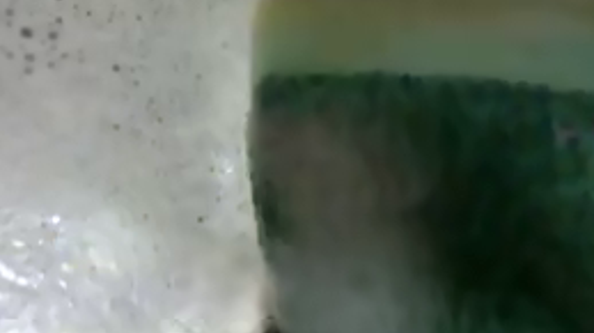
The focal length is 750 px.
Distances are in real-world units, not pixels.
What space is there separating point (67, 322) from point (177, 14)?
0.043 meters

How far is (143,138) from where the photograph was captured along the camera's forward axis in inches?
3.75

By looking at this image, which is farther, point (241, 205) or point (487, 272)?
point (241, 205)

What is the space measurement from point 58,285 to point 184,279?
0.015m

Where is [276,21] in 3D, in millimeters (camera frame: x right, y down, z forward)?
(-2, -17, 87)

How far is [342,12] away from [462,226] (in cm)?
2.9

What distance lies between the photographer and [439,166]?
0.222 feet

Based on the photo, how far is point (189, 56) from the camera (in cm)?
9.1

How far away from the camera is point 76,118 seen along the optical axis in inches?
3.75

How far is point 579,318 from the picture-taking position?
0.074m

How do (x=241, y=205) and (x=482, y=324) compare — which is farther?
(x=241, y=205)

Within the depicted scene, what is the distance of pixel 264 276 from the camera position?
0.100 metres

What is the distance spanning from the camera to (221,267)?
10.1 cm

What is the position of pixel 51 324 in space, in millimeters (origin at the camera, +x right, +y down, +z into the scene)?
(-30, 19, 106)

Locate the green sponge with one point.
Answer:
(514, 187)

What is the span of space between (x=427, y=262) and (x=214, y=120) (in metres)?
0.034

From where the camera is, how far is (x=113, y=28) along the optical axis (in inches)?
3.57
